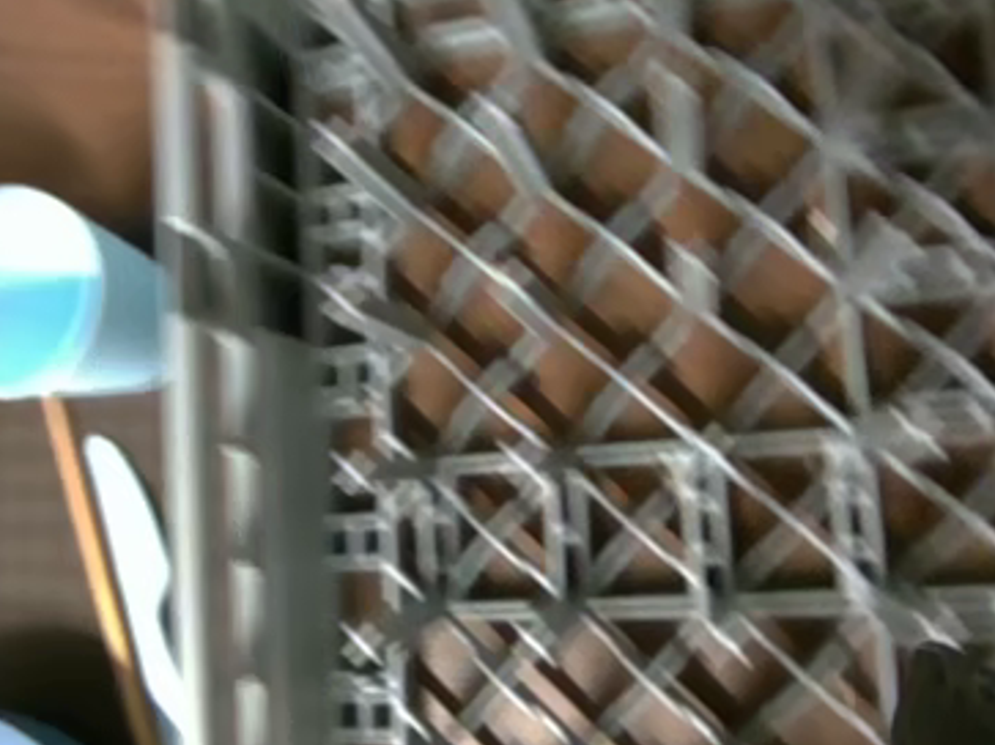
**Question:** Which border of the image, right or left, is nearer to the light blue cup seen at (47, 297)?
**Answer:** left

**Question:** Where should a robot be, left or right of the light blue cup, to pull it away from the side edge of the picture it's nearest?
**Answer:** right

